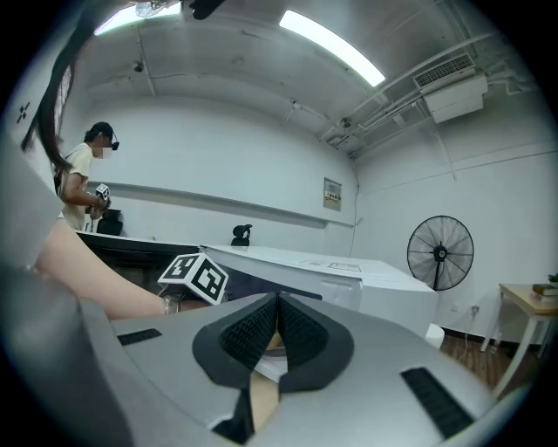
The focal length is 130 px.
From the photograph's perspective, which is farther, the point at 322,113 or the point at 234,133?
the point at 322,113

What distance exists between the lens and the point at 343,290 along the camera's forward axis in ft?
0.436

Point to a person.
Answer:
[84, 175]

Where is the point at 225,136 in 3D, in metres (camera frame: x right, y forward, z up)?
(-0.750, 1.566, 1.247)

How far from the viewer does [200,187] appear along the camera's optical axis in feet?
4.756

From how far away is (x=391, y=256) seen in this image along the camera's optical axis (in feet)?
5.631

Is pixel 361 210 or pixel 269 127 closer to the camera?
pixel 269 127

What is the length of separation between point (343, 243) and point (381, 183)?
133.2 cm

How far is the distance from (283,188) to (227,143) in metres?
1.023

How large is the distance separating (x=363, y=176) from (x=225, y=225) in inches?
108.20

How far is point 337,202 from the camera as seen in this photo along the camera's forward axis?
2294 millimetres

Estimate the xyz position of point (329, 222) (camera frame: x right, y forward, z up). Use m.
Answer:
(0.892, 2.255, 0.062)

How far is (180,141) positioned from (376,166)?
10.793ft

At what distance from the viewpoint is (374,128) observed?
174.0 centimetres

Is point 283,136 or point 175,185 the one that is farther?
point 283,136

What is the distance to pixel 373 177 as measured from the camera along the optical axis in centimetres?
214.8

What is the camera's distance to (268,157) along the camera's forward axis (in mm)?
1801

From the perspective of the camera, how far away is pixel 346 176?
2433mm
